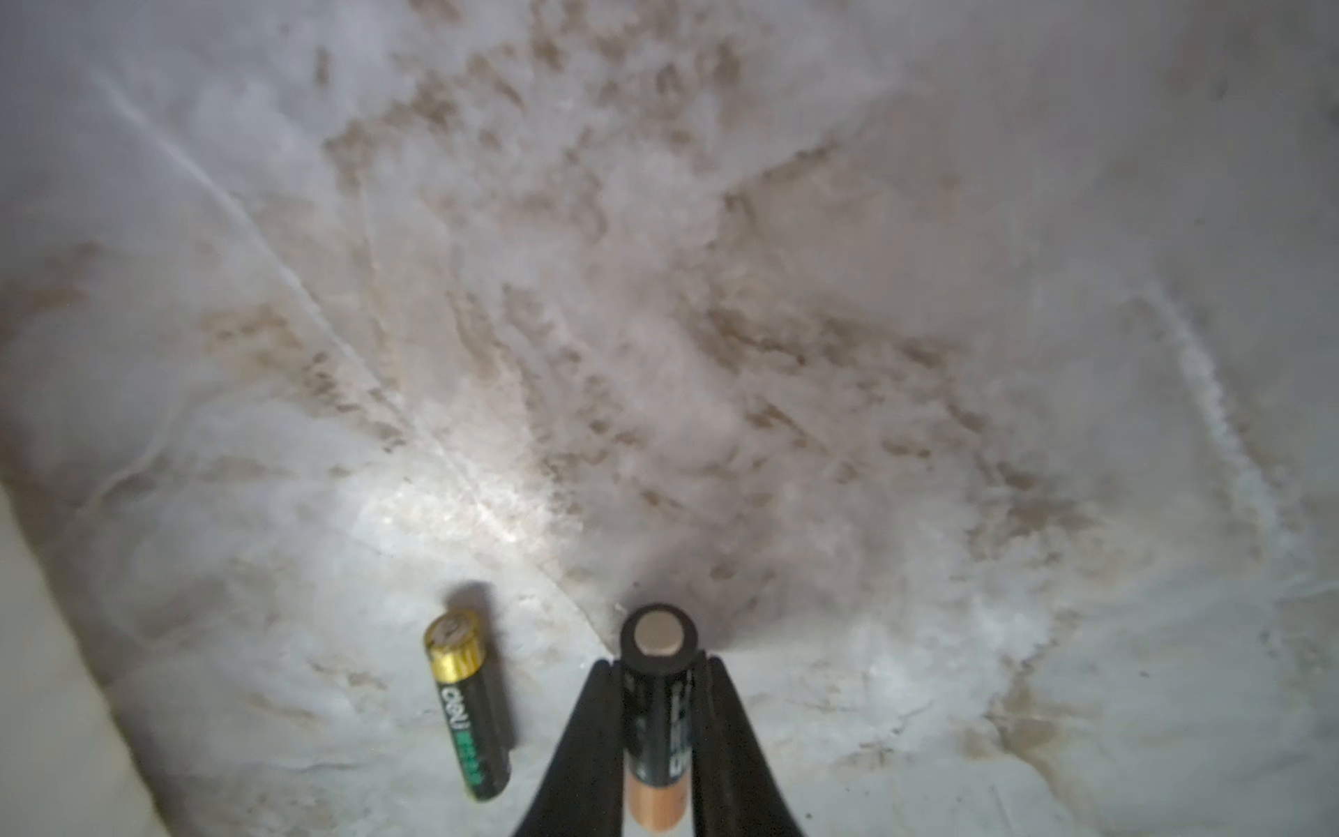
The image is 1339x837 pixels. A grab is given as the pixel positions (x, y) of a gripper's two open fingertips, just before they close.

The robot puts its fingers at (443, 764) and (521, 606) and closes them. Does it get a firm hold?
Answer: No

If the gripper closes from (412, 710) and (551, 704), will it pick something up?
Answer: Yes

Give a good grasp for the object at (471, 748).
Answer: [[406, 701], [551, 688]]

